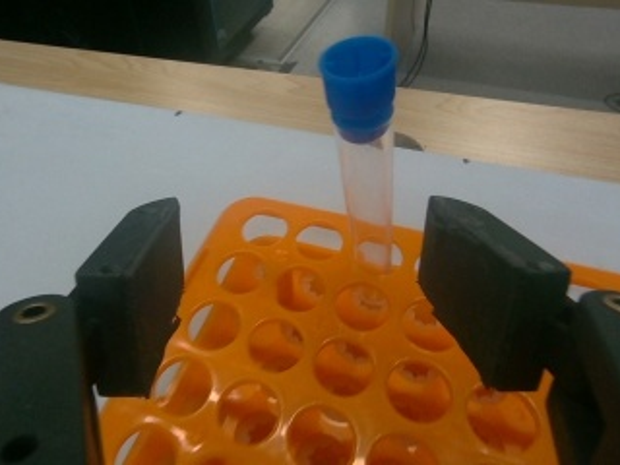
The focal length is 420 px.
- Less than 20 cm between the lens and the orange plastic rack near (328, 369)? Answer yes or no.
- yes
